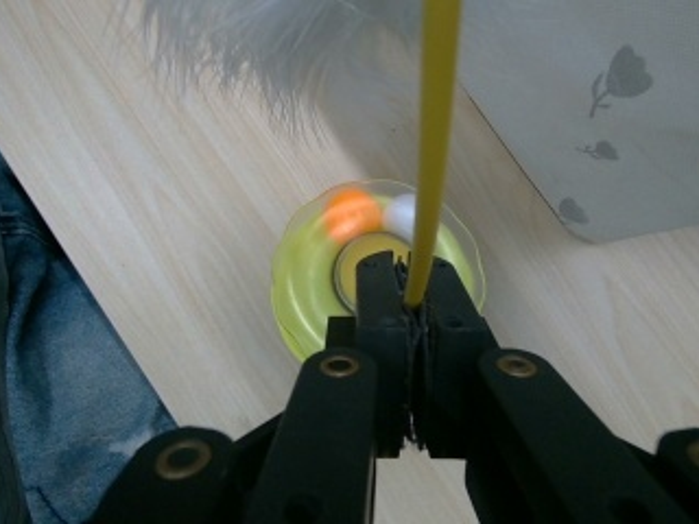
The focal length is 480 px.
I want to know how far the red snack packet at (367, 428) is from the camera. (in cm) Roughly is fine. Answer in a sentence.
I don't see any red snack packet in this image.
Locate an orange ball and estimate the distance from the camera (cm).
(344, 212), 17 centimetres
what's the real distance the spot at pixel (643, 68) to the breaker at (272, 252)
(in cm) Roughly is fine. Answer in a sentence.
I can't see the breaker here.
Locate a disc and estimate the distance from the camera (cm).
(306, 287), 17 centimetres
